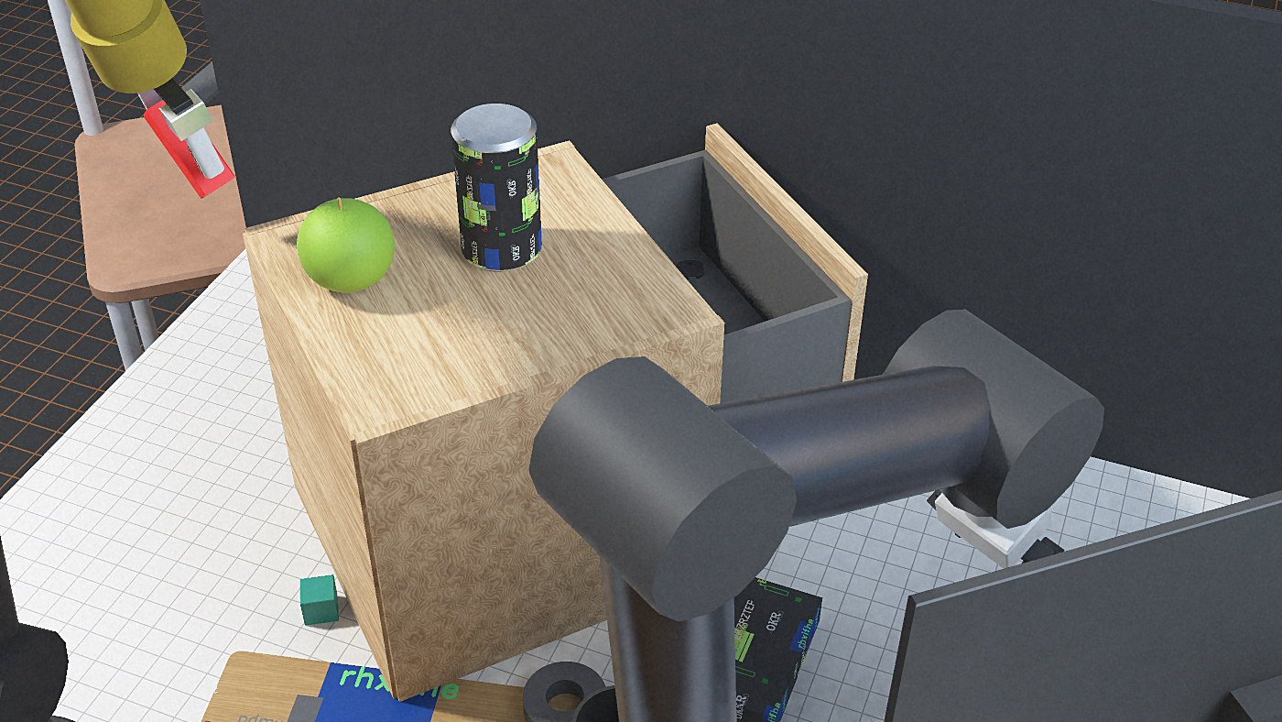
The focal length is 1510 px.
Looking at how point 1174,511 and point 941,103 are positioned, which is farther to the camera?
point 1174,511

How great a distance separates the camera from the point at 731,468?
2.345ft

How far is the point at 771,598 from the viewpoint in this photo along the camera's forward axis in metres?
1.32

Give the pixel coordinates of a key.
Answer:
(691,270)

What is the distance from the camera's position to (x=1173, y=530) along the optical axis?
0.81 metres

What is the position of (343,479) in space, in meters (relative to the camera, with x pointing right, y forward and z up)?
(-0.228, 1.157, -0.091)

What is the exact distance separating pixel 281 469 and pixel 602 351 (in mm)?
476

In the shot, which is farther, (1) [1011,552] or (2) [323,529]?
(2) [323,529]

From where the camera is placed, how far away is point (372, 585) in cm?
119.0

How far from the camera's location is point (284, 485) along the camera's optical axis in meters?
1.46

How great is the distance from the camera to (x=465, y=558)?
1201mm

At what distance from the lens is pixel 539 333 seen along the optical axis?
3.819ft

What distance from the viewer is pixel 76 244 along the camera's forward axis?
281.2cm

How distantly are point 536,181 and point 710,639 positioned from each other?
1.593 ft

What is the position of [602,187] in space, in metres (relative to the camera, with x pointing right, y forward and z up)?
(-0.034, 1.311, 0.151)

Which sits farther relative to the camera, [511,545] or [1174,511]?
[1174,511]

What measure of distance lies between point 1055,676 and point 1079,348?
24.32 inches

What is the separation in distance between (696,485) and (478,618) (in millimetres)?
590
